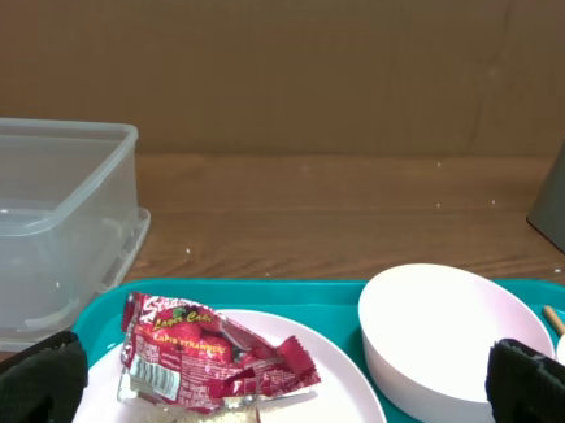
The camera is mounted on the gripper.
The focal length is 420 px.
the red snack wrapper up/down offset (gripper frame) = Down 13.3 cm
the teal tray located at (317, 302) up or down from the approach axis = Down
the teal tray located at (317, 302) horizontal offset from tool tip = Right 2.4 cm
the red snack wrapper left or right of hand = Left
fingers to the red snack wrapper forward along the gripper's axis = 12.5 cm
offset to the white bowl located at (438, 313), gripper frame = Right 11.4 cm / down 14.2 cm / forward 18.1 cm
